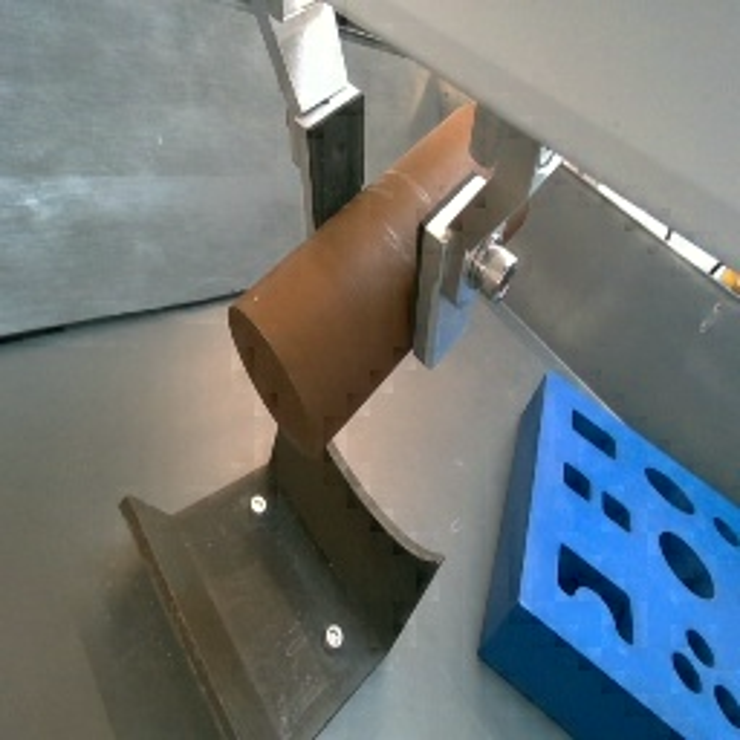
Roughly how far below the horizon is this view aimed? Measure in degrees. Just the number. 35
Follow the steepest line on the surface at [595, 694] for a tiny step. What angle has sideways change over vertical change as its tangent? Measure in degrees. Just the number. 0
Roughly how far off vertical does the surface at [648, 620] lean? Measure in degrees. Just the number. 88
